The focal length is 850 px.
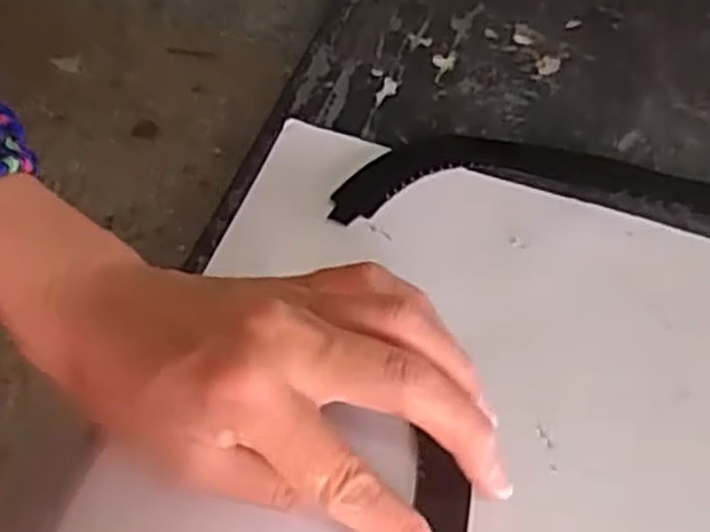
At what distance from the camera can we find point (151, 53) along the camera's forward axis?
62.34 inches

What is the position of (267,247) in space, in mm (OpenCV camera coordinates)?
(-35, -7, 338)

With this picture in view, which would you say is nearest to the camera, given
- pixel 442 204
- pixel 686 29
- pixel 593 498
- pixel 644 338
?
pixel 593 498

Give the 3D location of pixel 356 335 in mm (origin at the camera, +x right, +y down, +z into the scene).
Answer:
(0, 21, 261)

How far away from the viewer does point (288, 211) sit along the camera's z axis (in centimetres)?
34.6

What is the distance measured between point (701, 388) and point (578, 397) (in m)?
0.04

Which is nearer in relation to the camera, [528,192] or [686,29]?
[528,192]

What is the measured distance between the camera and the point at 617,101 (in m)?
0.39

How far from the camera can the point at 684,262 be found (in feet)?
1.10

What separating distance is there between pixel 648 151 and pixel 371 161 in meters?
0.12

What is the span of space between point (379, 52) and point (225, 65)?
3.775ft

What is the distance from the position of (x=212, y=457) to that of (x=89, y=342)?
0.05 metres

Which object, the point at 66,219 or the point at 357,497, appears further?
the point at 66,219

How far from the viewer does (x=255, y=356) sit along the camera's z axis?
24.6cm

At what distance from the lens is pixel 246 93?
1.43 metres

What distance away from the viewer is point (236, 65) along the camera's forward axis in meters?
1.50

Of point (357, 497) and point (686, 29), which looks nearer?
point (357, 497)

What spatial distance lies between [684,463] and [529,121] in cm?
16.0

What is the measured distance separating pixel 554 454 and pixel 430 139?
0.15m

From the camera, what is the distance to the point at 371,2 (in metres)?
0.43

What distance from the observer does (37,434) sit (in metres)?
1.19

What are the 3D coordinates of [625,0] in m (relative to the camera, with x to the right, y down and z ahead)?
(0.134, -0.132, 0.428)

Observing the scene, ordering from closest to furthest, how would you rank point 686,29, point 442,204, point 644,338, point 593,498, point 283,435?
point 283,435
point 593,498
point 644,338
point 442,204
point 686,29
